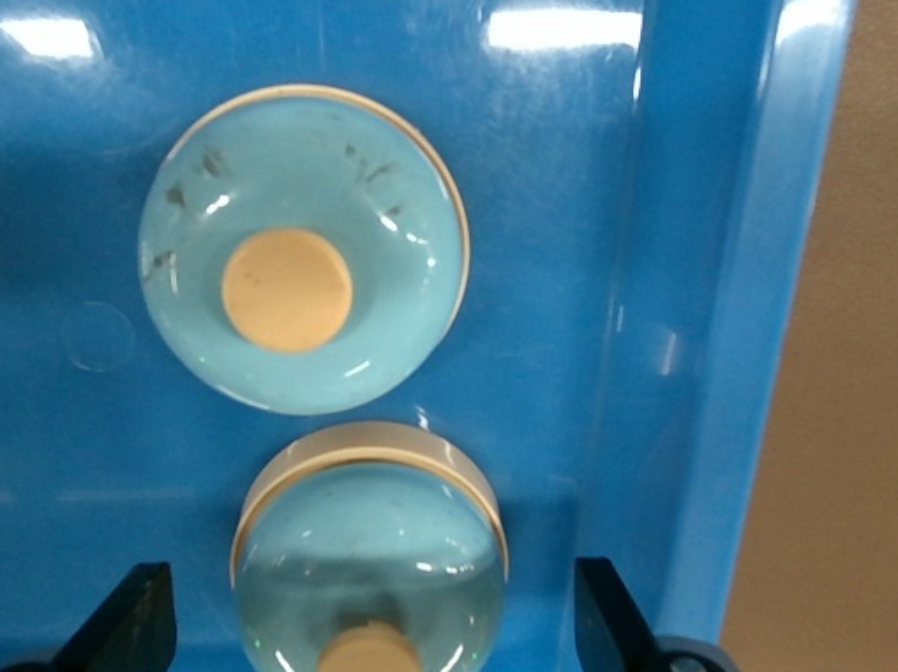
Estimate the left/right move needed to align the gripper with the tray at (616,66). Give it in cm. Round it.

5 cm to the right

